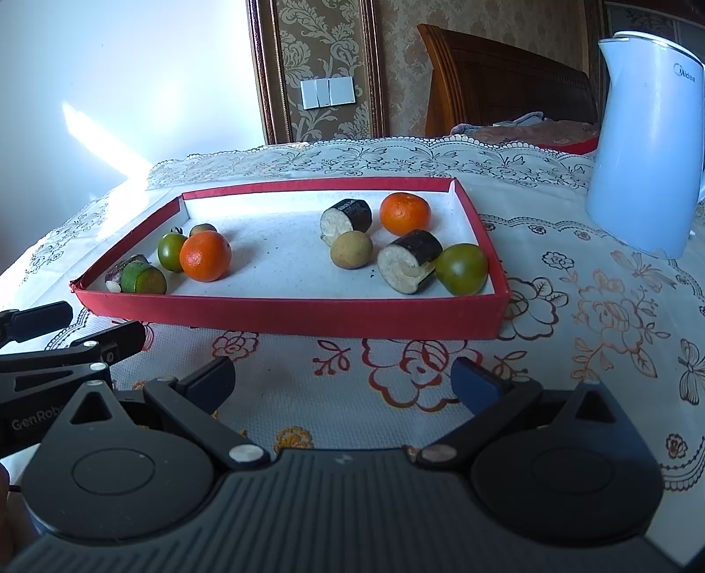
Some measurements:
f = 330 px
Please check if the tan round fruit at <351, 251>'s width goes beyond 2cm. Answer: Yep
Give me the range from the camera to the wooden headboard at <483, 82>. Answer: About 107.0cm
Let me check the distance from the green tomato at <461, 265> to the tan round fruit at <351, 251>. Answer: About 7.8cm
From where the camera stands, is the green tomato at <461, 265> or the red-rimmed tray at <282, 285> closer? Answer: The green tomato
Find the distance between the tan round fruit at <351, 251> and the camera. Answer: About 23.4cm
